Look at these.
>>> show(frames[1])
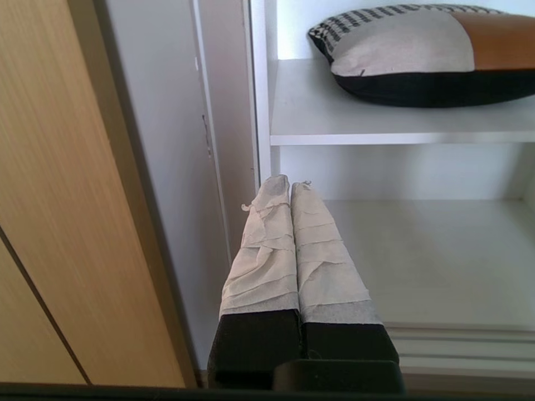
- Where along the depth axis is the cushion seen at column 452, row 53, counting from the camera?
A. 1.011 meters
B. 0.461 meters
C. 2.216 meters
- B. 0.461 meters
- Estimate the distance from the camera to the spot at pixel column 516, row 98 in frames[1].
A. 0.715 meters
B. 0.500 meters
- B. 0.500 meters
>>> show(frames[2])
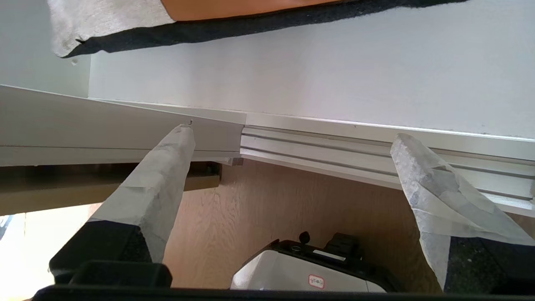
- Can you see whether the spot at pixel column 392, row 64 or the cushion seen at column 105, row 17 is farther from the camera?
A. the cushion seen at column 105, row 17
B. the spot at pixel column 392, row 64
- A. the cushion seen at column 105, row 17
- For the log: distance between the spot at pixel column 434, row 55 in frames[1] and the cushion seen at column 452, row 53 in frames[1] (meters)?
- 0.022 meters
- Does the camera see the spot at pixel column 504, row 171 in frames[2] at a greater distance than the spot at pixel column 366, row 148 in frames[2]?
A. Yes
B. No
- B. No
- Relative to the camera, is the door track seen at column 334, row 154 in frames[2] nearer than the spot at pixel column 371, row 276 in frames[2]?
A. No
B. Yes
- A. No
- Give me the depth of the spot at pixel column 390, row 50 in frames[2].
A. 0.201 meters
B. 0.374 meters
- A. 0.201 meters
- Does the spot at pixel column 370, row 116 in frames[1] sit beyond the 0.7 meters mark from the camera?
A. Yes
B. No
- B. No
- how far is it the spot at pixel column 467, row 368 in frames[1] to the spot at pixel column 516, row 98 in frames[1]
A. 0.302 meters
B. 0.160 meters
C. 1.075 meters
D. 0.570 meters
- D. 0.570 meters
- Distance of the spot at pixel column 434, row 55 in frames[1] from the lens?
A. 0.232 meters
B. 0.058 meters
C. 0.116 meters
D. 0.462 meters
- D. 0.462 meters
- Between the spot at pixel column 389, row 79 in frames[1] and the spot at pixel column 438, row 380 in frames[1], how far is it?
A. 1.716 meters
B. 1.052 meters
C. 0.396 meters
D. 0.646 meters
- D. 0.646 meters
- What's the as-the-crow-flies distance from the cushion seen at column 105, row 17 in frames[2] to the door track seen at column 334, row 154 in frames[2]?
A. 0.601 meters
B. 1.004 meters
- A. 0.601 meters
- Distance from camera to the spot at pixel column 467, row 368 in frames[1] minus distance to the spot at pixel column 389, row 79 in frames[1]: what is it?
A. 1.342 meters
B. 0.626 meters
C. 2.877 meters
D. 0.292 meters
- D. 0.292 meters
